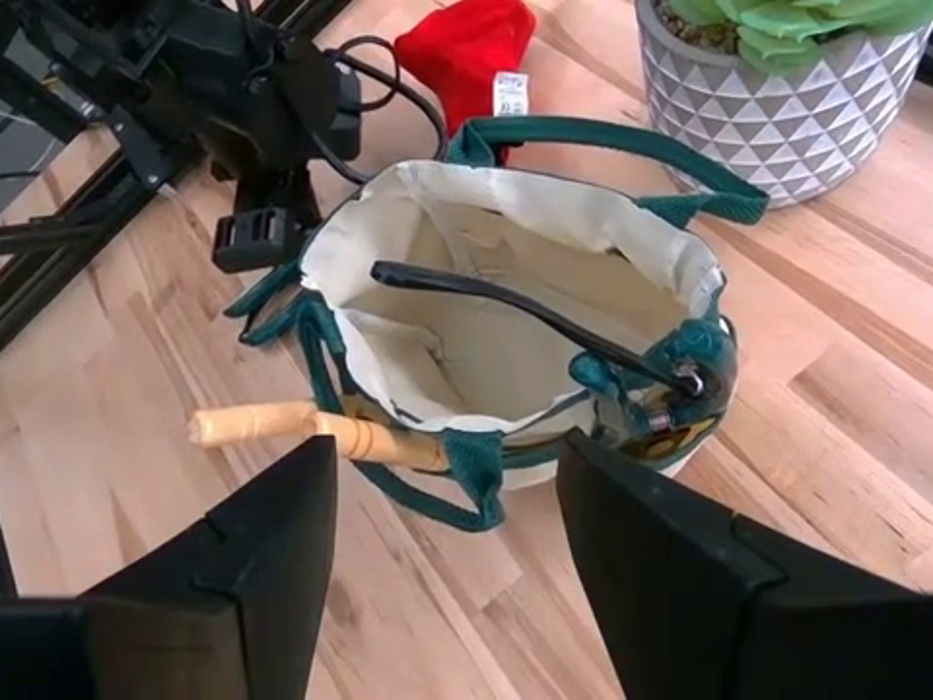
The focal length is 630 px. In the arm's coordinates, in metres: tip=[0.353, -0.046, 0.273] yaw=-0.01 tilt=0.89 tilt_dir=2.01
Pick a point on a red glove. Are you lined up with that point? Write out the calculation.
Red glove: at (467, 45)
Going straight down, the gripper lands at: (667, 572)
Gap right in the image ≈ -0.066 m
Gap up in the image ≈ 0.344 m
Image right, in the arm's axes = (cos(yaw), sin(yaw)) = (cos(-0.01), sin(-0.01)) = (1.000, -0.010)
Image up, in the arm's axes = (-sin(yaw), cos(yaw)) = (0.010, 1.000)
Move = gap right × image right + gap up × image up = -0.066 × (1.000, -0.010) + 0.344 × (0.010, 1.000) = (-0.063, 0.345) m
Target = tip + move = (0.353, -0.046) + (-0.063, 0.345) = (0.290, 0.299) m
Distance to move = √((-0.063)² + 0.345²) = 0.351 m
Lined up (within 0.02 m)? 0.351 ≥ 0.02, so no
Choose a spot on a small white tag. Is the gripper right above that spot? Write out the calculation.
Small white tag: at (510, 80)
Going straight down, the gripper lands at: (667, 572)
Gap right in the image ≈ -0.040 m
Gap up in the image ≈ 0.301 m
Image right, in the arm's axes = (cos(yaw), sin(yaw)) = (cos(-0.01), sin(-0.01)) = (1.000, -0.010)
Image up, in the arm's axes = (-sin(yaw), cos(yaw)) = (0.010, 1.000)
Move = gap right × image right + gap up × image up = -0.040 × (1.000, -0.010) + 0.301 × (0.010, 1.000) = (-0.037, 0.301) m
Target = tip + move = (0.353, -0.046) + (-0.037, 0.301) = (0.316, 0.255) m
Distance to move = √((-0.037)² + 0.301²) = 0.303 m
Lined up (within 0.02 m)? 0.303 ≥ 0.02, so no
